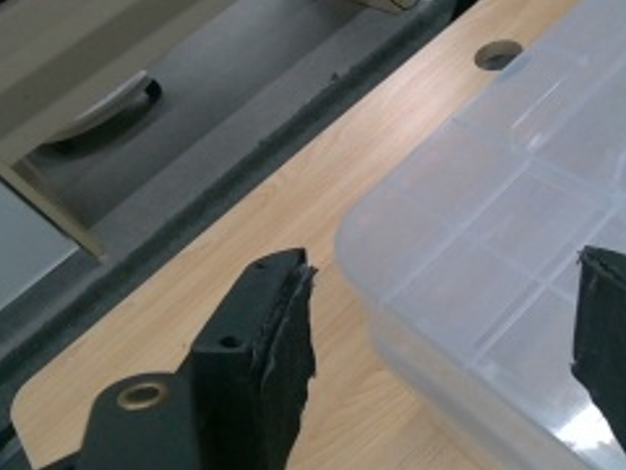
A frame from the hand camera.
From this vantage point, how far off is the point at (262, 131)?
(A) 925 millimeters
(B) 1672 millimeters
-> (B)
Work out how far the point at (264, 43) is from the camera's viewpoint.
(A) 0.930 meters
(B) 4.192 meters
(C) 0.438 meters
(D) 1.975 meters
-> (D)
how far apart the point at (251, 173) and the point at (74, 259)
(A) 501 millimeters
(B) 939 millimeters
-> (A)
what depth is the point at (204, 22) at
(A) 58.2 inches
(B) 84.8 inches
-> (A)
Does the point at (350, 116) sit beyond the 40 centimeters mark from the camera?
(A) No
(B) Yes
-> (B)
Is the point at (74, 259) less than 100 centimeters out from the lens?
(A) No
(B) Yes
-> (A)
